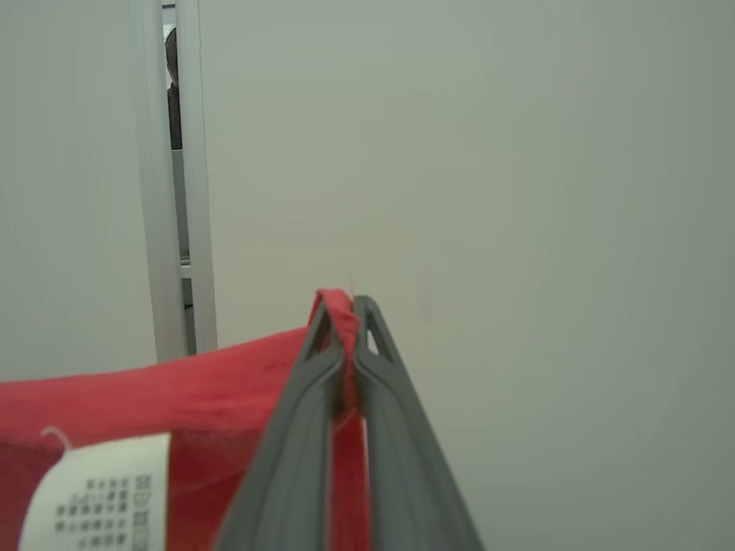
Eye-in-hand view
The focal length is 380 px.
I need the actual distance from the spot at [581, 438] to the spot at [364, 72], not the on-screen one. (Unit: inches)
21.8 in.
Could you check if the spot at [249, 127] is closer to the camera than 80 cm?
Yep.
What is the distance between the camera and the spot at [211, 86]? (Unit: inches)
17.7 in.
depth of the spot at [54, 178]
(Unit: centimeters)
45.9 cm.
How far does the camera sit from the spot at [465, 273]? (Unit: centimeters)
49.5 cm.
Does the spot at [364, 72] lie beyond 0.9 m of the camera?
Nope.
